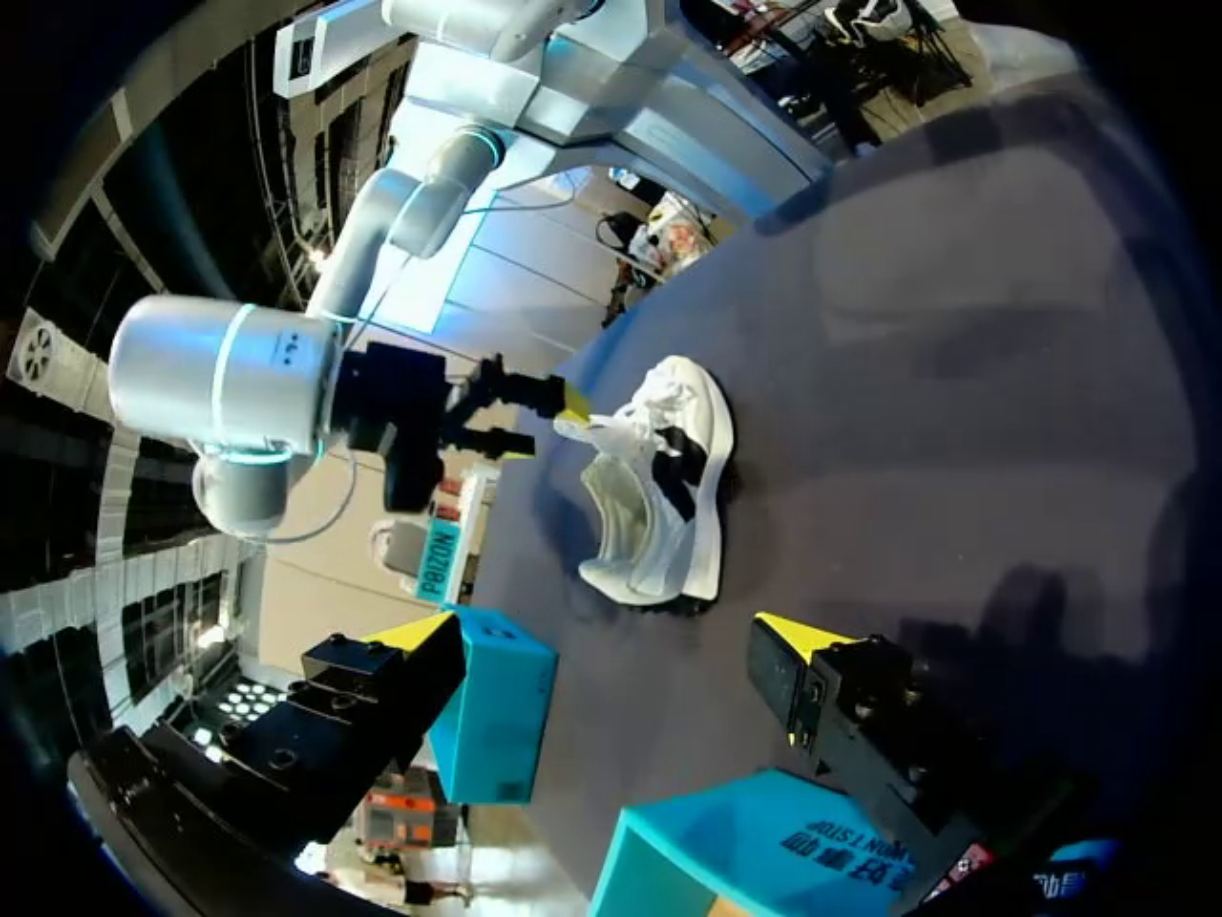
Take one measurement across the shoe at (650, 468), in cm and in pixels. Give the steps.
Actual span ≈ 21.2 cm
Edges: (638, 387), (672, 599)
Span in pixels = sqrt((672 - 638)^2 + (599 - 387)^2) = 215 px
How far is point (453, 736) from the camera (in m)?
0.680
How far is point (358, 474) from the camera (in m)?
2.089
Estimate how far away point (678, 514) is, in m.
0.358
